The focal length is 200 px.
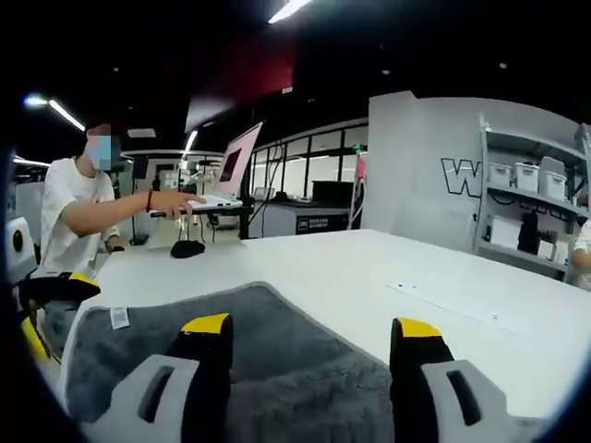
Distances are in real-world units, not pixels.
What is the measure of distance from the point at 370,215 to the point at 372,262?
88.68 inches

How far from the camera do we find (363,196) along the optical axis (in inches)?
103.34

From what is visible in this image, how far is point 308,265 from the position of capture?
0.46 m

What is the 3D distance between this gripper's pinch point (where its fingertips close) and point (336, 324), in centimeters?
14.2

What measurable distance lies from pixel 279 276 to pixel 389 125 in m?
2.77

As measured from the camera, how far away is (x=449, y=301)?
29.2 cm

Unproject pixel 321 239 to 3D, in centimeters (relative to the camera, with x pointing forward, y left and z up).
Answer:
(74.8, -6.4, -3.4)

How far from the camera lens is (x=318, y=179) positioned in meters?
4.23

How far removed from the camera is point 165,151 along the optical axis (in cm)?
437.2

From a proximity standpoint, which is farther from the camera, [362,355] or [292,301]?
[292,301]

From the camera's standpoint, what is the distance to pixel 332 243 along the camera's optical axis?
2.289ft

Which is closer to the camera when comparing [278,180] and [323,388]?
[323,388]

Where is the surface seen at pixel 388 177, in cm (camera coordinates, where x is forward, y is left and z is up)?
(241.5, -112.8, 72.1)

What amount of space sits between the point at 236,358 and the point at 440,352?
0.606 feet

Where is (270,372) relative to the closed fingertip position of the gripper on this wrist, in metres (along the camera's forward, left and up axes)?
(0.024, 0.046, -0.083)

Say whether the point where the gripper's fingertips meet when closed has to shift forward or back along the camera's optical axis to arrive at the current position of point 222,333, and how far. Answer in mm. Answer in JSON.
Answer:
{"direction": "back", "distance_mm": 47}

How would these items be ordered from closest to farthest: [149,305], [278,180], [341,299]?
1. [149,305]
2. [341,299]
3. [278,180]

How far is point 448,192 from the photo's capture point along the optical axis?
6.428 feet

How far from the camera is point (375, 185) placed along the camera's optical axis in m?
2.54

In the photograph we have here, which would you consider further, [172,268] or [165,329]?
[172,268]

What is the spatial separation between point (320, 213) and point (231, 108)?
6.707 feet

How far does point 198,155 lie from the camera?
5.02m

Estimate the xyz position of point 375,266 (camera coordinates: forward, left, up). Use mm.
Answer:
(487, -185, -94)

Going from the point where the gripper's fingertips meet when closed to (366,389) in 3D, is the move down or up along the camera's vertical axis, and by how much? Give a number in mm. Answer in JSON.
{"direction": "down", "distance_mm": 89}

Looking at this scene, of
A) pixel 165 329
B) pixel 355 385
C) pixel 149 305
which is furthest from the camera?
pixel 149 305

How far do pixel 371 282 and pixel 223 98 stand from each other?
702 mm

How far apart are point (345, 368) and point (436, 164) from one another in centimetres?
269.7
